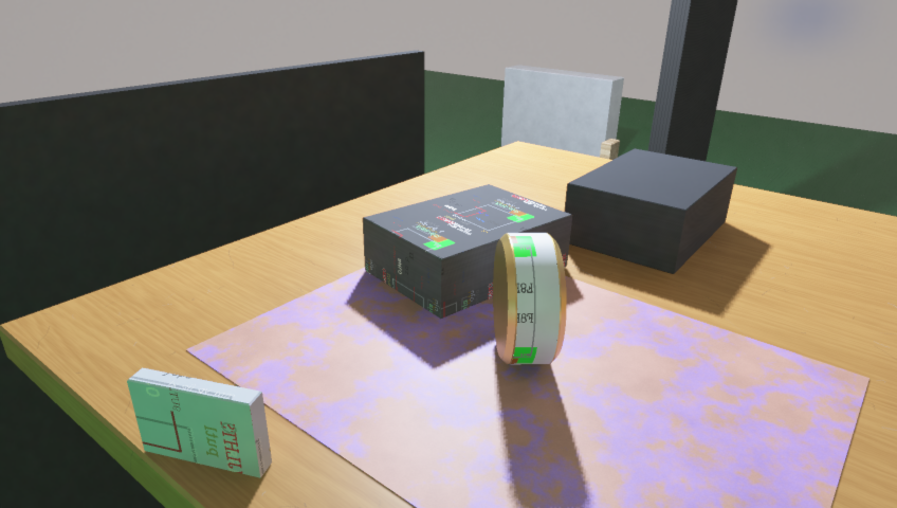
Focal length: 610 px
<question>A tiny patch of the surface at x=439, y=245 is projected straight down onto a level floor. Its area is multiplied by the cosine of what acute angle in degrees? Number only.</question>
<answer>0</answer>
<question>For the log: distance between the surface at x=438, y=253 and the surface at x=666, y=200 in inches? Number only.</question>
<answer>8.6</answer>
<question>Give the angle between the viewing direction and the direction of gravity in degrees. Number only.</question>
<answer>65</answer>
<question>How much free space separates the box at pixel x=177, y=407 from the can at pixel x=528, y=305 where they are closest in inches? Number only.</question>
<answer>5.6</answer>
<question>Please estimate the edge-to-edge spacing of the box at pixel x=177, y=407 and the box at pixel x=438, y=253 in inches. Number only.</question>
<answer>6.7</answer>
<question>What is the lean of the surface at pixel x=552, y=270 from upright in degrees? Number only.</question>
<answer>53</answer>
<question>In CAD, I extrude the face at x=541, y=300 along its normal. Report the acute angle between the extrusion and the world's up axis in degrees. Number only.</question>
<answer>63</answer>
